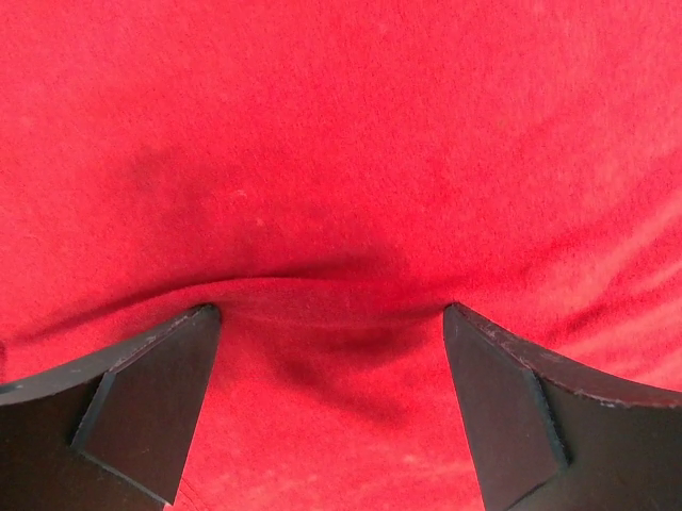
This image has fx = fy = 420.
The approach-axis offset between the TCP and the red cloth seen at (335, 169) is 2.0 cm.
